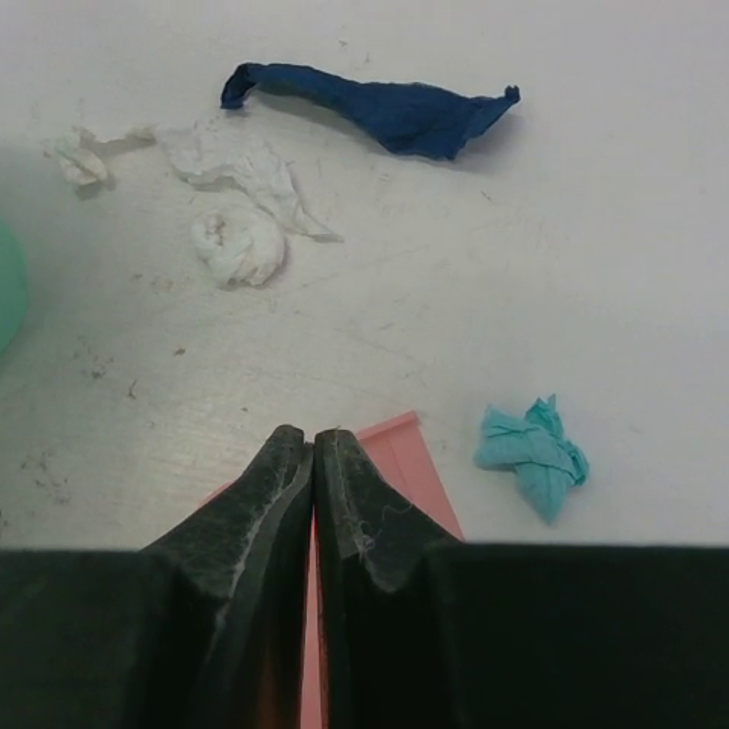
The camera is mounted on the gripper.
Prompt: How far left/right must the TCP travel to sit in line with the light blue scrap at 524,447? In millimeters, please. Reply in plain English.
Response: The horizontal offset in the image from the tool tip to the light blue scrap at 524,447 is 93 millimeters to the right.

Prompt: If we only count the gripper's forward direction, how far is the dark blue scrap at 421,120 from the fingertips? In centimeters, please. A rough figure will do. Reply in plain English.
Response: For the fingertips to be even with the dark blue scrap at 421,120, the arm must advance 24 centimeters.

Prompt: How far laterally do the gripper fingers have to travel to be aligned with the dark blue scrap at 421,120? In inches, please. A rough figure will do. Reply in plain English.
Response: Compared with the fingertips, the dark blue scrap at 421,120 sits off to the side by 2 inches to the right.

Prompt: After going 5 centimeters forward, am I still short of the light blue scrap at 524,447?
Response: yes

